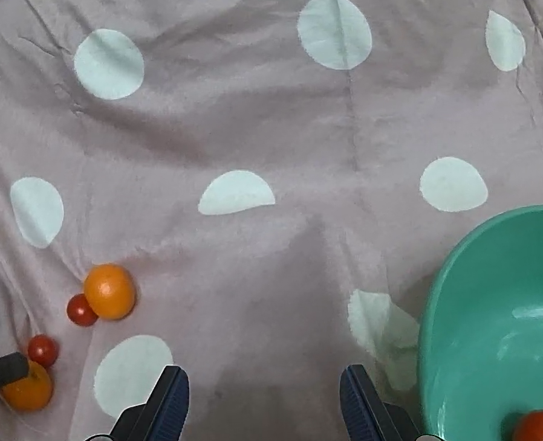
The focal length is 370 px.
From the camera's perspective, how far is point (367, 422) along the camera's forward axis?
0.268 feet

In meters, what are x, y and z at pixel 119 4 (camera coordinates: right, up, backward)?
(-0.131, 0.198, -0.274)

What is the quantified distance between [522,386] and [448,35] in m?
0.312

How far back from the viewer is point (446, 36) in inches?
12.03

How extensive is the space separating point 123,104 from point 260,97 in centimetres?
12.1

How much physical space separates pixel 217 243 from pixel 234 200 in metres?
0.055

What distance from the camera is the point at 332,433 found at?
6.64 inches

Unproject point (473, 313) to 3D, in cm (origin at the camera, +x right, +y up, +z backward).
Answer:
(11.5, -4.9, -18.6)

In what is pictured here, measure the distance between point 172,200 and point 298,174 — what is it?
0.384ft

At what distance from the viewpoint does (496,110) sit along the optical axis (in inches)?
12.82

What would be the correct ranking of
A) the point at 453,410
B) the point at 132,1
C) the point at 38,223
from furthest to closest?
the point at 38,223 → the point at 132,1 → the point at 453,410

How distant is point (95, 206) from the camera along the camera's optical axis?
12.44 inches

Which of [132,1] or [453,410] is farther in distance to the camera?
[132,1]

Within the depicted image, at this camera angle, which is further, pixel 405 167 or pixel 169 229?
pixel 405 167

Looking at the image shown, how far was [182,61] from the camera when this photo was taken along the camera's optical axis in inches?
11.67

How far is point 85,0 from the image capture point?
272 mm

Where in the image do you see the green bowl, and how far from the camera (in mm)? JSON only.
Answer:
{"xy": [499, 275], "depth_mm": 184}

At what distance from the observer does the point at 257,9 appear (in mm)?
281
